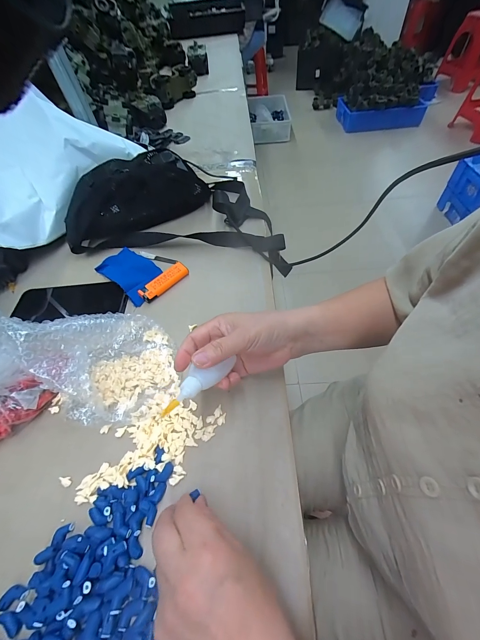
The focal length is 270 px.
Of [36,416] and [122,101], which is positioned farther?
[122,101]

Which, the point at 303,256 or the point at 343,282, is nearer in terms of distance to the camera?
the point at 343,282

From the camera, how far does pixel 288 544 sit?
0.751 feet

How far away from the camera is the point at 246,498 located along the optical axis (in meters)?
0.250

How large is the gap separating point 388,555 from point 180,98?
129.6 cm

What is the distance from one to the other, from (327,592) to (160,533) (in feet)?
0.760

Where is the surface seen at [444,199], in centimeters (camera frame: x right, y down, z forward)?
(123.6, -72.7, 161.4)

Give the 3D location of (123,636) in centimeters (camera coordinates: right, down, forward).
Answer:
(-8.7, 23.7, 20.0)

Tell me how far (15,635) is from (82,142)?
0.653 metres

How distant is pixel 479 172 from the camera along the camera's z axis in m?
1.496

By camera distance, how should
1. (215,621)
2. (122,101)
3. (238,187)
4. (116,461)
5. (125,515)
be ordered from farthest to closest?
(122,101), (238,187), (116,461), (125,515), (215,621)

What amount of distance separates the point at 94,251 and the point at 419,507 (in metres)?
0.540

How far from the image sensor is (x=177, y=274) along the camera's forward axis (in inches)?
16.17

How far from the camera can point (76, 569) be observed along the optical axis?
21.4cm

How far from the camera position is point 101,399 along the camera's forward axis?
1.019ft

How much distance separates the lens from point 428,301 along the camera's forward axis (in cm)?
23.8

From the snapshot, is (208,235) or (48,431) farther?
(208,235)

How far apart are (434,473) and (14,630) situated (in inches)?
13.27

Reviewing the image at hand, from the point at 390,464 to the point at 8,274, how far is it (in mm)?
570

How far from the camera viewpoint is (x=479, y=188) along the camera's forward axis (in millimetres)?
1380

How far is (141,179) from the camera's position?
1.518 feet

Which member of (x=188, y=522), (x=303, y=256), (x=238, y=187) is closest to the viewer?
(x=188, y=522)

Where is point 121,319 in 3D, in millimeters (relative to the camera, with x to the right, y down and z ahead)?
(-143, -1, 321)
